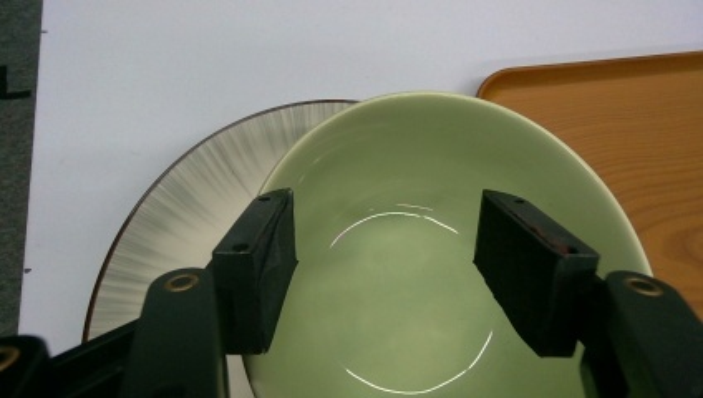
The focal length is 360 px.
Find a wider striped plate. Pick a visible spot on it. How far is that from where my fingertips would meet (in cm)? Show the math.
Where the fingertips would meet: at (382, 223), depth ≈ 11.4 cm
Wider striped plate: at (178, 194), depth ≈ 14.0 cm
Ahead = object depth - fingertip depth = 14.0 - 11.4 = 2.6 cm
Right of the fingertips ≈ -7.7 cm
Down from the fingertips ≈ -0.9 cm
Total distance = sqrt(ahead^2 + right^2 + down^2) = sqrt(2.6^2 + (-7.7)^2 + (-0.9)^2) = 8.2 cm
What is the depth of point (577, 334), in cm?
7.3
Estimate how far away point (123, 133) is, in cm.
17.2
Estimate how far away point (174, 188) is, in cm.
13.9
